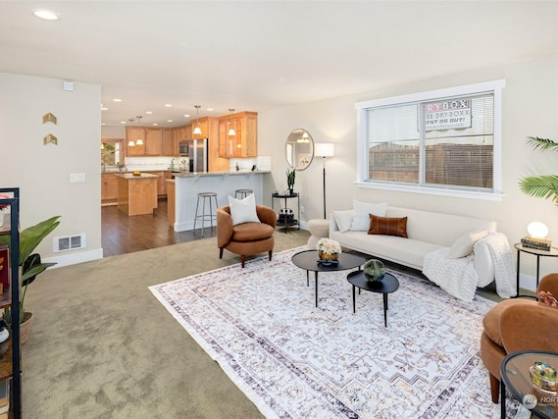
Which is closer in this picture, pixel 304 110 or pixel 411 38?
pixel 411 38

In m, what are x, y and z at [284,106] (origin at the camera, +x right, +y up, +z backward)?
(0.13, 2.16, -6.73)

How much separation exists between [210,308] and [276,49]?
105 inches

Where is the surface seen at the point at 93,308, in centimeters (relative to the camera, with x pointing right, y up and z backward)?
(-186, -100, -324)

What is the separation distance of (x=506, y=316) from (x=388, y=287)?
44.0 inches

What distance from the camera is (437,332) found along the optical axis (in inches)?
108

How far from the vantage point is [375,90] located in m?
5.05

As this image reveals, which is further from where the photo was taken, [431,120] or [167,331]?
[431,120]

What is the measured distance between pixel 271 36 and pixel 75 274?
12.4 ft

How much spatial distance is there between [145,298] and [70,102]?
300 cm

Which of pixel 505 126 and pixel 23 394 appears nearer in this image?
pixel 23 394

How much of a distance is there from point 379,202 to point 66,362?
4455 millimetres

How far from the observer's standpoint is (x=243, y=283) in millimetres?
3843

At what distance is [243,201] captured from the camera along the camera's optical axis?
485 centimetres

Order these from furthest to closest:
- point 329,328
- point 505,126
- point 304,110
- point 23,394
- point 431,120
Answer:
point 304,110 > point 431,120 > point 505,126 > point 329,328 > point 23,394

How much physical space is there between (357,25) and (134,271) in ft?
12.6

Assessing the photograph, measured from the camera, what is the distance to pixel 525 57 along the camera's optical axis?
3.41 metres

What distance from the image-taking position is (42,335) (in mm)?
2751

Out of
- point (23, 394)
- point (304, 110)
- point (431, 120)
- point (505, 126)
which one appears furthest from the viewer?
point (304, 110)

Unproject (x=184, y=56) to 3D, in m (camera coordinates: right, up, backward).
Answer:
(-1.00, 1.62, -3.41)

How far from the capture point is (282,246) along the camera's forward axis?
17.8 ft

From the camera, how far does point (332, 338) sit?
2651 mm

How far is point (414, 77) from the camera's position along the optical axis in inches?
167
